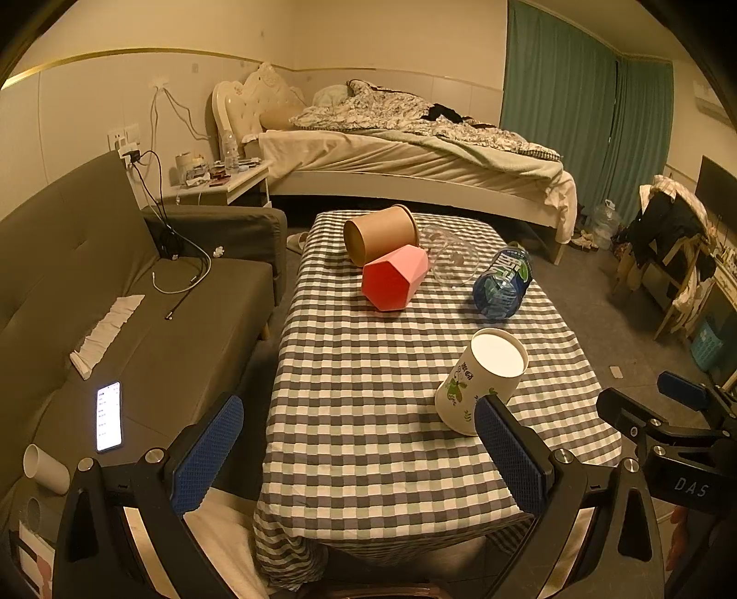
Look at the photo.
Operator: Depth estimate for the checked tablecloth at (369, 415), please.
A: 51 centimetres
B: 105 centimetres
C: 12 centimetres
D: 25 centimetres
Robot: D: 25 centimetres
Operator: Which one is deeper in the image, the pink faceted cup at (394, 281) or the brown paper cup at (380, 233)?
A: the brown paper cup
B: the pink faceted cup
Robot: A: the brown paper cup
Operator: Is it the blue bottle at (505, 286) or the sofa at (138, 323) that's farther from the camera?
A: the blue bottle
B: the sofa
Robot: B: the sofa
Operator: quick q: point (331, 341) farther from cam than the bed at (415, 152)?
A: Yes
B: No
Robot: B: No
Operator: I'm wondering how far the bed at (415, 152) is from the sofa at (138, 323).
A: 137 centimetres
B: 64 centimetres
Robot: A: 137 centimetres
